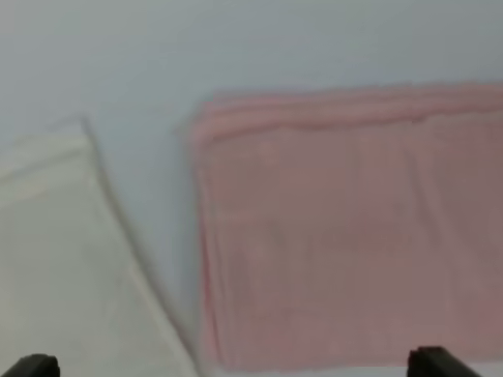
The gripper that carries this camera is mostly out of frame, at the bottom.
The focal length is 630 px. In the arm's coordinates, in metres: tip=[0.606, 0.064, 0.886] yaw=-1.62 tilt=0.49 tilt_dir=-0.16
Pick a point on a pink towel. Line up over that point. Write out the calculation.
Pink towel: at (368, 227)
Going straight down, the gripper lands at: (205, 320)
Offset right in the picture ≈ 0.074 m
Offset up in the picture ≈ 0.041 m
Picture right, in the arm's axes = (cos(yaw), sin(yaw)) = (cos(-1.62), sin(-1.62)) = (-0.049, -0.999)
Picture up, in the arm's axes = (-sin(yaw), cos(yaw)) = (0.999, -0.049)
Move = offset right × picture right + offset up × picture up = 0.074 × (-0.049, -0.999) + 0.041 × (0.999, -0.049) = (0.037, -0.076) m
New position = tip + move = (0.606, 0.064) + (0.037, -0.076) = (0.643, -0.012) m
Distance to move = √(0.037² + (-0.076)²) = 0.085 m
Already lined up (within 0.02 m)? 0.085 ≥ 0.02, so no
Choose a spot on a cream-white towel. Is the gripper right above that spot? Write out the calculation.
Cream-white towel: at (6, 281)
Going straight down, the gripper lands at: (205, 320)
Offset right in the picture ≈ -0.090 m
Offset up in the picture ≈ 0.019 m
Picture right, in the arm's axes = (cos(yaw), sin(yaw)) = (cos(-1.62), sin(-1.62)) = (-0.049, -0.999)
Picture up, in the arm's axes = (-sin(yaw), cos(yaw)) = (0.999, -0.049)
Move = offset right × picture right + offset up × picture up = -0.090 × (-0.049, -0.999) + 0.019 × (0.999, -0.049) = (0.023, 0.089) m
New position = tip + move = (0.606, 0.064) + (0.023, 0.089) = (0.629, 0.153) m
Distance to move = √(0.023² + 0.089²) = 0.092 m
Lined up (within 0.02 m)? 0.092 ≥ 0.02, so no
